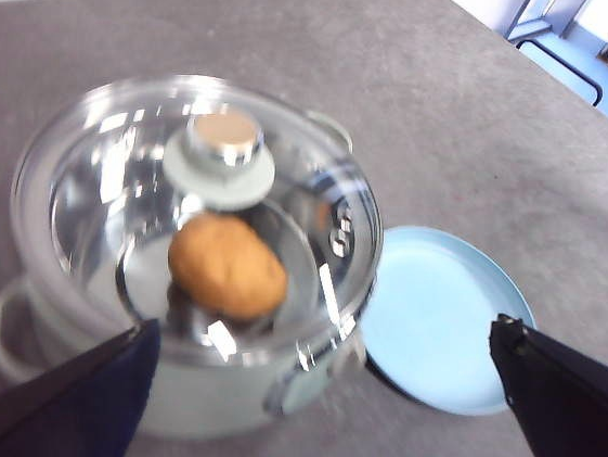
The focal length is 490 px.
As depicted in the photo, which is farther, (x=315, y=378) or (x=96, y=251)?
(x=96, y=251)

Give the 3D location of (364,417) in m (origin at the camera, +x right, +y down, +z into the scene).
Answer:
(0.052, 0.161, 0.417)

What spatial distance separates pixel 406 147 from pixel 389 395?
0.358 m

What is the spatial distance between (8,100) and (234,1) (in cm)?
40.0

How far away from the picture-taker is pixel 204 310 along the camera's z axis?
0.384 m

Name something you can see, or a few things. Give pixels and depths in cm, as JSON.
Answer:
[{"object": "steamer", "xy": [191, 383], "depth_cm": 11.3}, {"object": "orange-brown potato", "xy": [227, 265], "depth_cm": 35.3}]

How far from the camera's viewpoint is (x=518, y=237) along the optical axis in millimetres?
611

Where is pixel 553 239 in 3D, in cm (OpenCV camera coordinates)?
(32.2, 1.4, 62.5)

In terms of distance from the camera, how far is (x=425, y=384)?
0.442 meters

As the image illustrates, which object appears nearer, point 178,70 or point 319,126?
point 319,126

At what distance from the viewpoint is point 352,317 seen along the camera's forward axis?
32.9cm

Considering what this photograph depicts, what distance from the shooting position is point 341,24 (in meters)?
0.852

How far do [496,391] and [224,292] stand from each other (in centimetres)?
27.1

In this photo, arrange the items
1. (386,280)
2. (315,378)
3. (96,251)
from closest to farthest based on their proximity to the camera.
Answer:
(315,378)
(96,251)
(386,280)

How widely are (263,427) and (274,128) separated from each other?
24.4cm

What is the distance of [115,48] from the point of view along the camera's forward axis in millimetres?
646

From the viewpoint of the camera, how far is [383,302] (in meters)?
0.488

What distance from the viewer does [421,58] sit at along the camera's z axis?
84.9cm
